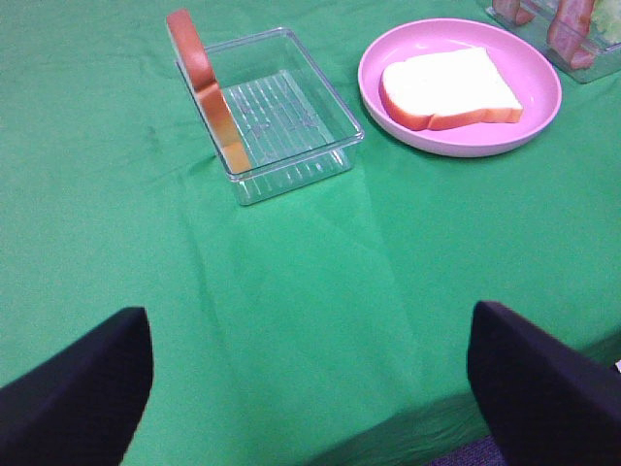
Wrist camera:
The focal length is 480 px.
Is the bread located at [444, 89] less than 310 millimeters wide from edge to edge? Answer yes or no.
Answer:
Yes.
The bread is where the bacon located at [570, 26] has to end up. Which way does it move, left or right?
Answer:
Left.
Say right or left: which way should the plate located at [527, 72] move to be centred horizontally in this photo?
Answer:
Left.
